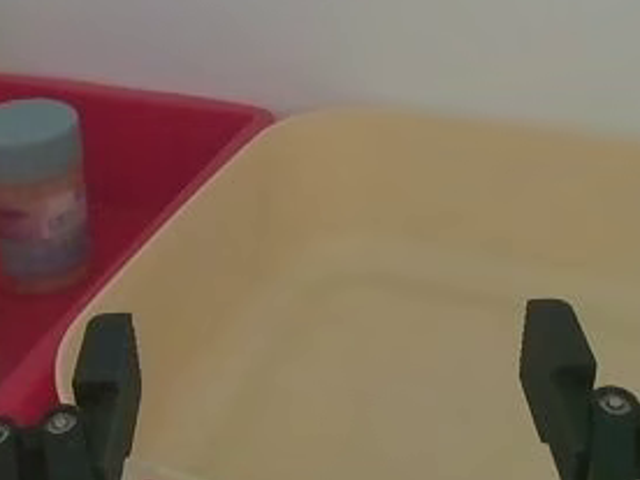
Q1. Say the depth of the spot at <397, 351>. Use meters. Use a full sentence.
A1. In camera coordinates, the spot at <397, 351> has a depth of 0.391 m.

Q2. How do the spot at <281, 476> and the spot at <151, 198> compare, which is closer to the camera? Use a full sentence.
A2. Checking the spot at <281, 476> against the spot at <151, 198>, the one with less depth is the spot at <281, 476>.

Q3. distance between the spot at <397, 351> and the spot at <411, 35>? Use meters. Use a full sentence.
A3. The spot at <397, 351> and the spot at <411, 35> sit about 0.140 m from each other.

